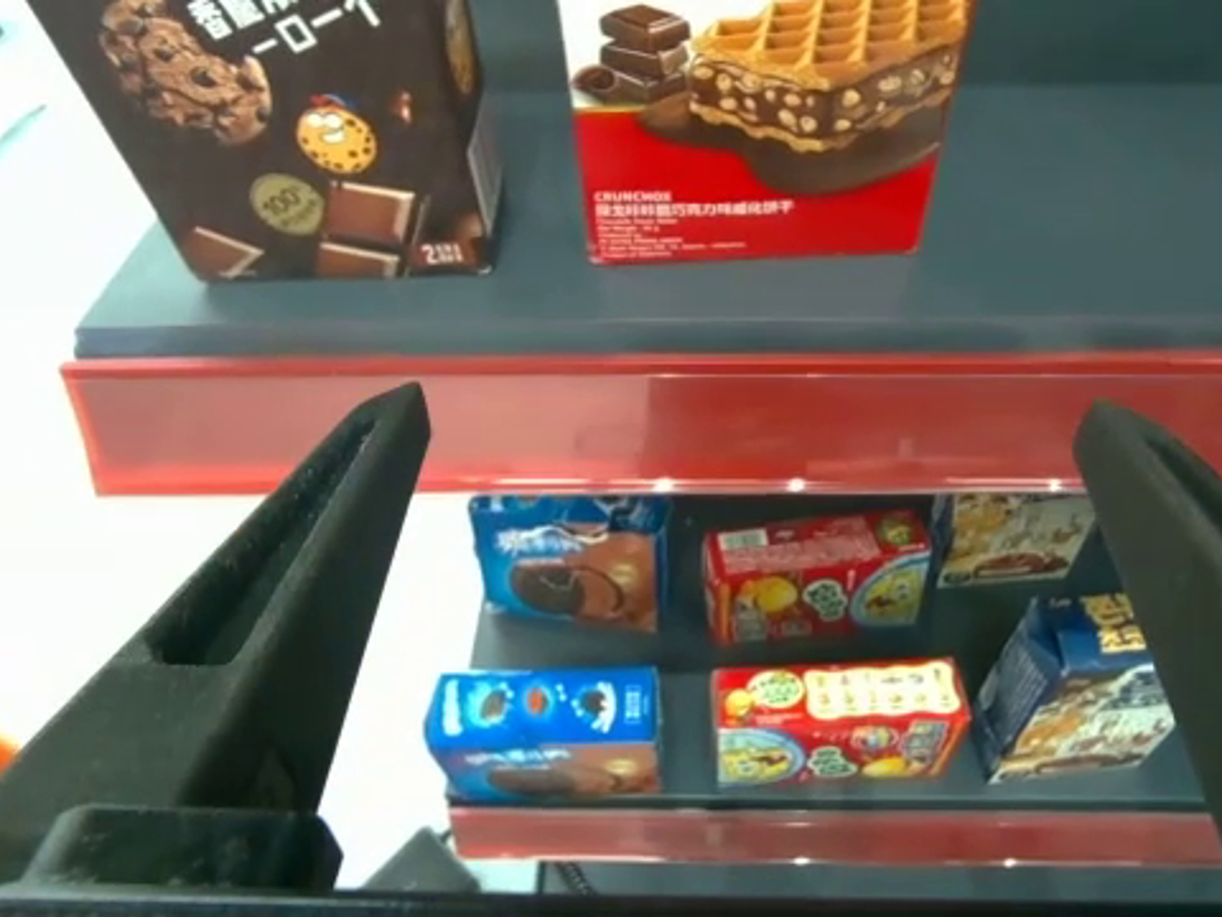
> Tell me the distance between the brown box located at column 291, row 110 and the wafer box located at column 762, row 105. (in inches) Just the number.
5.6
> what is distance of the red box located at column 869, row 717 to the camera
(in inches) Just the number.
19.9
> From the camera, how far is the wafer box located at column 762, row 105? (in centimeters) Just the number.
24.3
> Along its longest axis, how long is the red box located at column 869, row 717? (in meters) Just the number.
0.154
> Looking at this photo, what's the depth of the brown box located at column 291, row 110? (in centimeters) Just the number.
25.0
